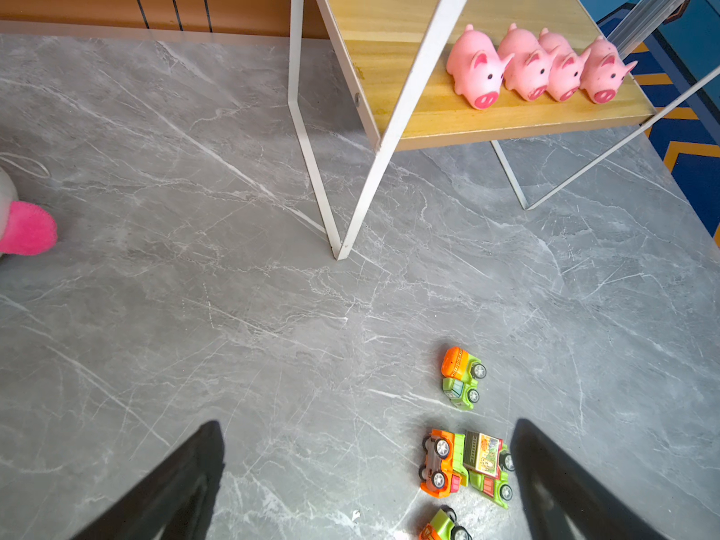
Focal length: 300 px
Estimate depth: the point at 131,516.
Options: 23 centimeters | 6 centimeters | 12 centimeters | 3 centimeters
Answer:
6 centimeters
What's farther from the viewpoint: the point at 241,408 or the point at 291,189?
Options: the point at 291,189 | the point at 241,408
Answer:
the point at 291,189
How far into the scene is the point at 45,86, counting from the camera?
Options: 20 centimeters | 13 centimeters | 9 centimeters | 31 centimeters
Answer:
31 centimeters
From the point at 410,511, how far is the point at 241,408?
Options: 17 centimeters | 8 centimeters
Answer:
17 centimeters
Please compare the point at 424,186 and the point at 410,511 and say which is nearer to the camera.
Options: the point at 410,511 | the point at 424,186
Answer:
the point at 410,511
What distance is the point at 591,283 from the camera at?
Options: 40 centimeters | 59 centimeters | 88 centimeters
Answer:
40 centimeters
Please determine how far apart the point at 45,86 and the point at 291,189 are.
Options: 25 centimeters | 10 centimeters | 16 centimeters
Answer:
25 centimeters
